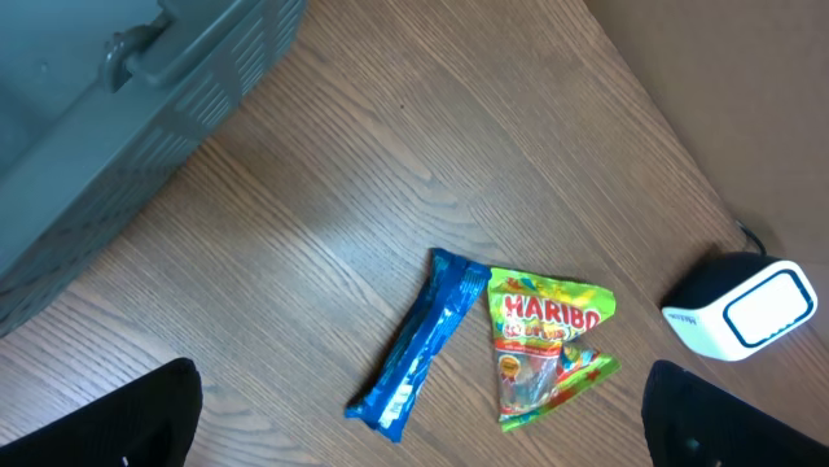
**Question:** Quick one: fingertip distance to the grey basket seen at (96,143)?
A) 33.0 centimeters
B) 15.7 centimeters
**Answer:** B)

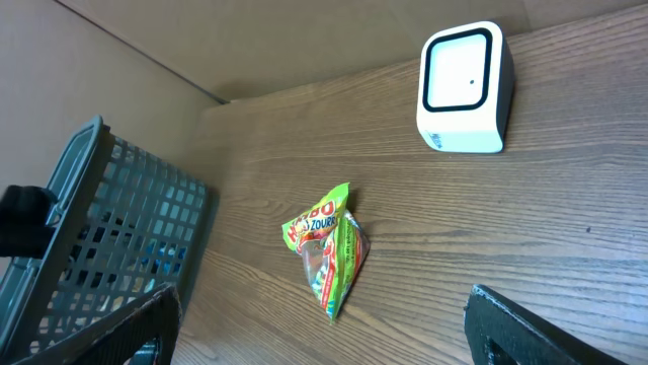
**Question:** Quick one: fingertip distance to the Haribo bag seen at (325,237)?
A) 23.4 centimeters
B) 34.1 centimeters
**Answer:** B)

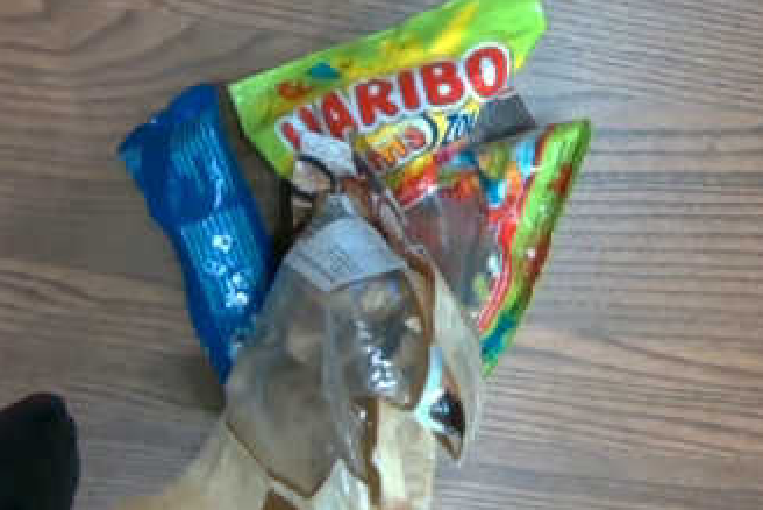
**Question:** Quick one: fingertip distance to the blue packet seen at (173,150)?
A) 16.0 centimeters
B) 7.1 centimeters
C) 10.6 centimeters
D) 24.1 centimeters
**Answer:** D)

